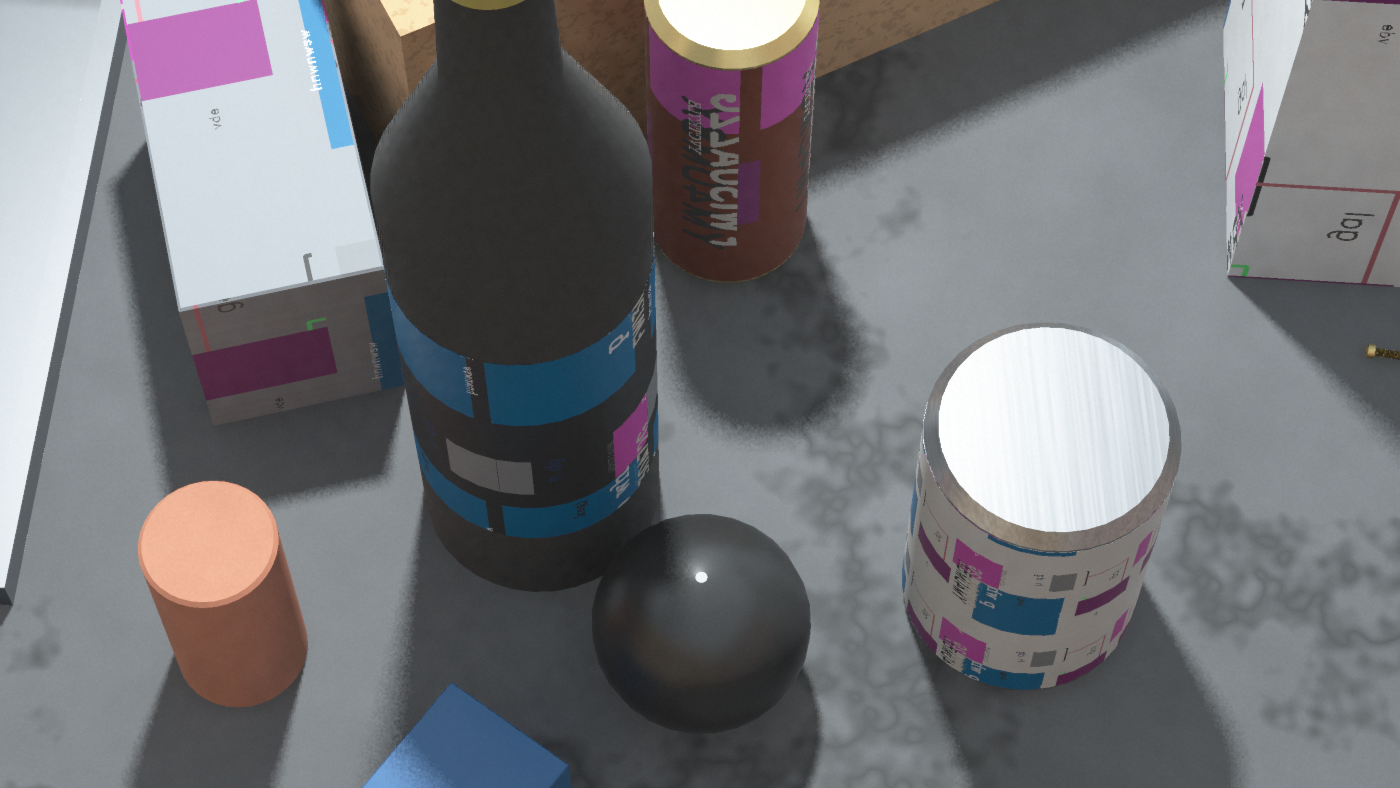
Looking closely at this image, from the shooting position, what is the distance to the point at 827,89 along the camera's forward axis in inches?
41.10

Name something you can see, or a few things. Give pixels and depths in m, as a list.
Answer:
- can [730, 131]: 0.921 m

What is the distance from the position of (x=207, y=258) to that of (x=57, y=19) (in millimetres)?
176

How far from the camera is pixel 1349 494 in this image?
0.970 m

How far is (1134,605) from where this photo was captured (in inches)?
36.41

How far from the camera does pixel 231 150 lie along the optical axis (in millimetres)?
941

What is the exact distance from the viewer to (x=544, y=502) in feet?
2.942

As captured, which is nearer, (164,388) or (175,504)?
(175,504)

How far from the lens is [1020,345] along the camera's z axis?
870 mm

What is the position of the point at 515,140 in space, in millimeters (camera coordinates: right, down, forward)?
(-47, -64, 759)

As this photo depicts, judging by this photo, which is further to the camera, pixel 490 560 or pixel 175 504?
pixel 490 560

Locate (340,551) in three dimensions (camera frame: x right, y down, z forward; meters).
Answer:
(-0.115, 0.050, 0.960)

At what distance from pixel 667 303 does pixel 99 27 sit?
0.222 metres

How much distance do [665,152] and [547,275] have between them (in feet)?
0.563

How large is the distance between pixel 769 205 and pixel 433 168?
0.214m

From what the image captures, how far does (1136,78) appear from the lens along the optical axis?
3.433 ft

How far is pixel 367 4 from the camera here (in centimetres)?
93.9
